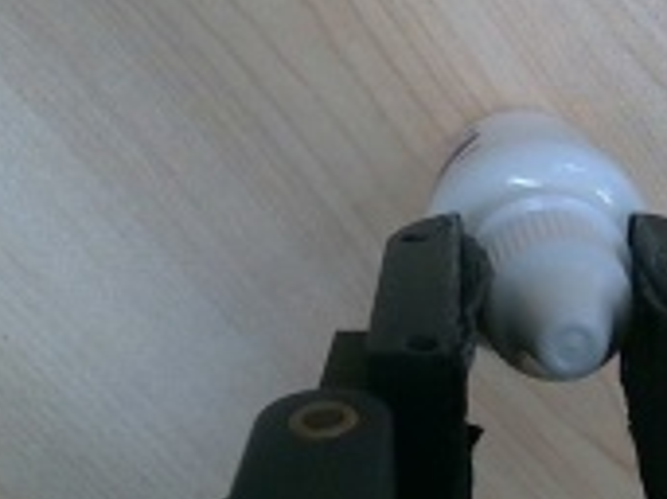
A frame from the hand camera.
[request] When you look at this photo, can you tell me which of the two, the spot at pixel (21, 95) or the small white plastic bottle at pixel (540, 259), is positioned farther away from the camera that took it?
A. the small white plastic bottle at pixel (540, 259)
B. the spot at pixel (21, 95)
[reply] B.
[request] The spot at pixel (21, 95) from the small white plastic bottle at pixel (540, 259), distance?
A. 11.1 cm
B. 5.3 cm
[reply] A.
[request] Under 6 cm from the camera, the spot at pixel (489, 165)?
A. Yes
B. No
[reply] B.
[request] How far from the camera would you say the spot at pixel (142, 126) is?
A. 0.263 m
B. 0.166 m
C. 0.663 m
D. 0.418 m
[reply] B.
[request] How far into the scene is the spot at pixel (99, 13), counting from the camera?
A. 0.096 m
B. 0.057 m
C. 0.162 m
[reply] C.
